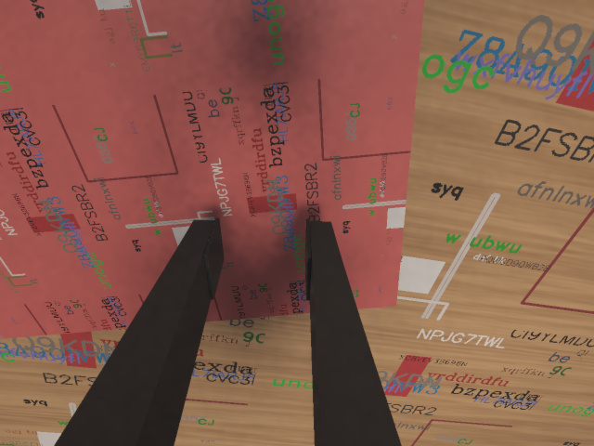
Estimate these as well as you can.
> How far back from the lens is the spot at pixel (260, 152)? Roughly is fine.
It's about 121 mm away.
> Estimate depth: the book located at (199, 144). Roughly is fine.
I'd estimate 118 mm.
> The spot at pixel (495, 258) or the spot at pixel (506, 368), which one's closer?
That would be the spot at pixel (495, 258).
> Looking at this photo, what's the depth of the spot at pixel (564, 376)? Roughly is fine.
Approximately 217 mm.
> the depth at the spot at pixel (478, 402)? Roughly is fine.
Its depth is about 230 mm.
